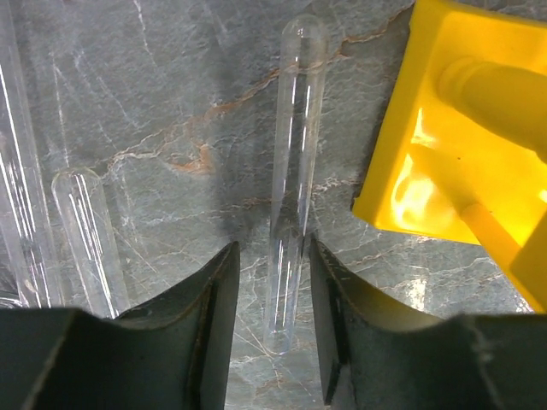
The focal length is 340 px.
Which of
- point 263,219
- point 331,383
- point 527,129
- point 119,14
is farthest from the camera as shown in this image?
point 263,219

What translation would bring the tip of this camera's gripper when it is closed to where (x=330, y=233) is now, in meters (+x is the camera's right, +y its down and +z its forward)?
(0.024, -0.007, -0.002)

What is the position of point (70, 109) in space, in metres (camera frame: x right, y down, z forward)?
(-0.080, -0.037, 0.127)

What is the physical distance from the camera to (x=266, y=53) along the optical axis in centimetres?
11.3

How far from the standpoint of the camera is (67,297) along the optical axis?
0.591ft

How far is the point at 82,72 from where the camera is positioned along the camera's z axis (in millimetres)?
120

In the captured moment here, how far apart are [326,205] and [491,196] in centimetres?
5.9

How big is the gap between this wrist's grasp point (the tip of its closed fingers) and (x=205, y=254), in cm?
3.4

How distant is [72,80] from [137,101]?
24 millimetres

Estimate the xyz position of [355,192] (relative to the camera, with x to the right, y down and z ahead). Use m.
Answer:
(0.031, -0.006, 0.136)

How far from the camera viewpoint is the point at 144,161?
5.36 inches

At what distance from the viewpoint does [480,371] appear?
31 millimetres

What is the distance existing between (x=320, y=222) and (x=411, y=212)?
38 mm

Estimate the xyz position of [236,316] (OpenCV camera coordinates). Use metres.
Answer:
(-0.022, 0.058, 0.177)

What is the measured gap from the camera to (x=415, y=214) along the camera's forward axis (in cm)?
12.2

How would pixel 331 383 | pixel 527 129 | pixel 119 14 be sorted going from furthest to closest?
pixel 119 14 → pixel 331 383 → pixel 527 129

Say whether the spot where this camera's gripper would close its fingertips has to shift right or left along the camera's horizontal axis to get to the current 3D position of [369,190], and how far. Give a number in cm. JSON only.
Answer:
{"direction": "right", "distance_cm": 3.6}

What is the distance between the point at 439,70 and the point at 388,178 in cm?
3.7

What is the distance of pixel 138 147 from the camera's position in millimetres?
133

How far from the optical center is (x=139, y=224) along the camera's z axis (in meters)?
0.152

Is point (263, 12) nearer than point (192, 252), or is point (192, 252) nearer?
point (263, 12)

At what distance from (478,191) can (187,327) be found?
0.346 ft

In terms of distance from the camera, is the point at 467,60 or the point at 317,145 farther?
the point at 317,145

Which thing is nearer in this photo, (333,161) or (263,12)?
(263,12)

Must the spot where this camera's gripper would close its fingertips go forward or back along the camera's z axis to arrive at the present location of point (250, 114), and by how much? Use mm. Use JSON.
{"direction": "back", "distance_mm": 26}

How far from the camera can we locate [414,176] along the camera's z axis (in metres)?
0.114

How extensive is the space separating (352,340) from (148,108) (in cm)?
10.8
